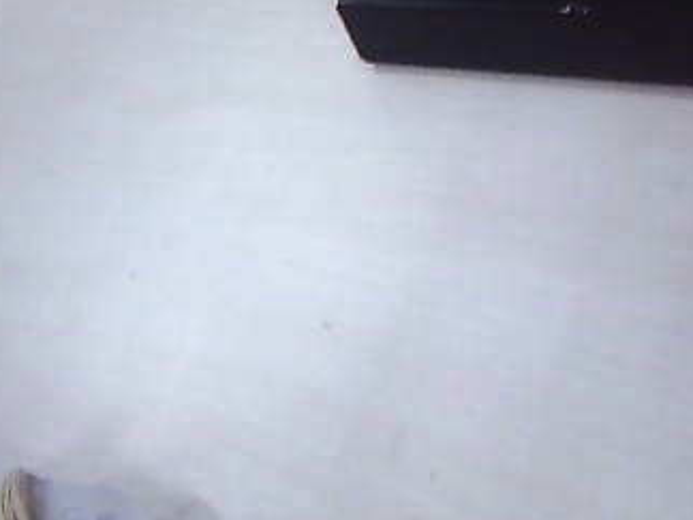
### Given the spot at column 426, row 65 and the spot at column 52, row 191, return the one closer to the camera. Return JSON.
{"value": "spot at column 426, row 65"}

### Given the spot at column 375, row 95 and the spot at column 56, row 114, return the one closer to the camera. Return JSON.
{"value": "spot at column 375, row 95"}

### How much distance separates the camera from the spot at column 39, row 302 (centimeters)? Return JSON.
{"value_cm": 31.7}

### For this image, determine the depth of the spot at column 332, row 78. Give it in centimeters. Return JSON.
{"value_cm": 30.4}

